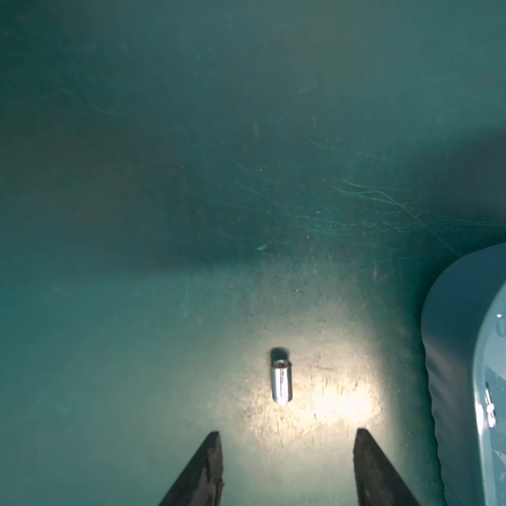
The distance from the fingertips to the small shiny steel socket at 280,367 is 74 mm.
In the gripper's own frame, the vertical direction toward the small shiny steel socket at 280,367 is down.
